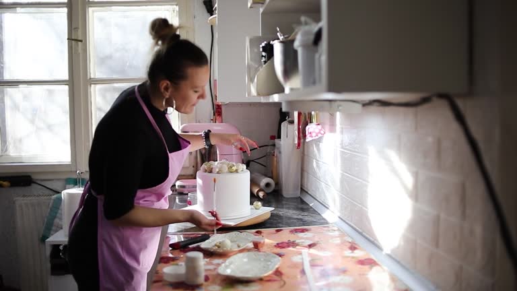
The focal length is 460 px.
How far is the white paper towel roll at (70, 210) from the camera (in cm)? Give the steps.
Opposite edges: (82, 187), (67, 236)
True size ~ 27.4 cm
Size in the image = sqrt((82 - 67)**2 + (236 - 187)**2) = 51 px
Depth = focal length * true size / size in the image = 460 * 27.4 / 51 = 247.1 cm
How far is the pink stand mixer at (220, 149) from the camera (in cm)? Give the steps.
Opposite edges: (180, 130), (239, 132)
True size ~ 33.2 cm
Size in the image = sqrt((239 - 180)**2 + (132 - 130)**2) = 59 px
Depth = focal length * true size / size in the image = 460 * 33.2 / 59 = 258.8 cm
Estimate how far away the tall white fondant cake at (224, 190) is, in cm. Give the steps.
Opposite edges: (223, 160), (223, 220)
True size ~ 23.5 cm
Size in the image = 220 - 160 = 60 px
Depth = focal length * true size / size in the image = 460 * 23.5 / 60 = 180.2 cm
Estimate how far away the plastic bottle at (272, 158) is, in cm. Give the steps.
Opposite edges: (271, 135), (274, 181)
True size ~ 28.8 cm
Size in the image = sqrt((274 - 271)**2 + (181 - 135)**2) = 46 px
Depth = focal length * true size / size in the image = 460 * 28.8 / 46 = 288.0 cm
